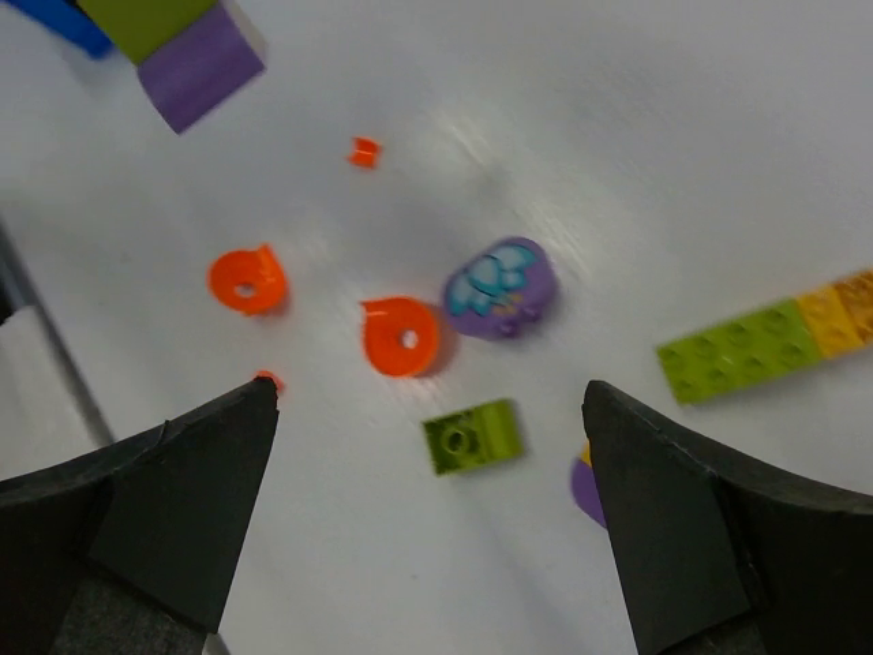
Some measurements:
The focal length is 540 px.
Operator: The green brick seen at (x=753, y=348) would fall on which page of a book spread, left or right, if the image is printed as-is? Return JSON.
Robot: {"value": "right"}
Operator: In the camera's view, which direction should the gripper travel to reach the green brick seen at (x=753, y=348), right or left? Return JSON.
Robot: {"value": "right"}
